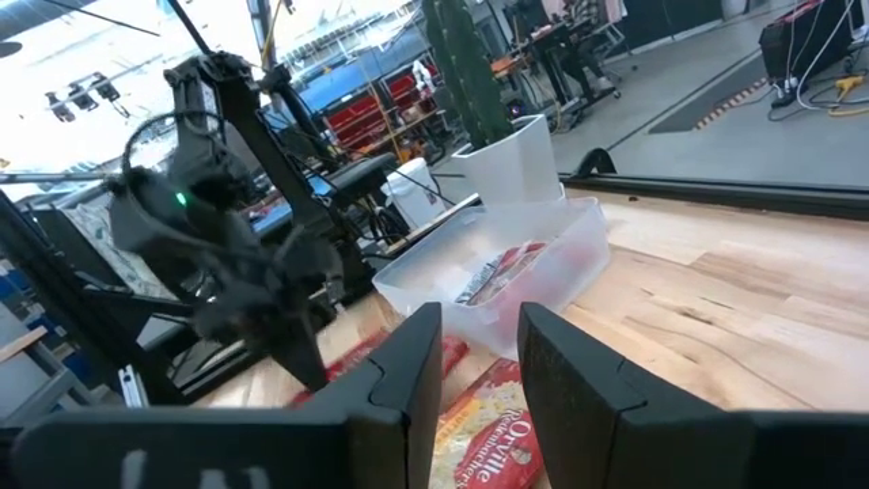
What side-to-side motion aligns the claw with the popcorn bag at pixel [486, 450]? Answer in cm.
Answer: I'd say 1.8 centimetres right.
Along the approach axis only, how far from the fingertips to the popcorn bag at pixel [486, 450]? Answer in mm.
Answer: 130 millimetres in the pointing direction.
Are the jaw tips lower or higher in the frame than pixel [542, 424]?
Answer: In the frame, the jaw tips appear higher than pixel [542, 424].
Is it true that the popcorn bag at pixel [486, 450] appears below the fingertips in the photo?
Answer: Yes.
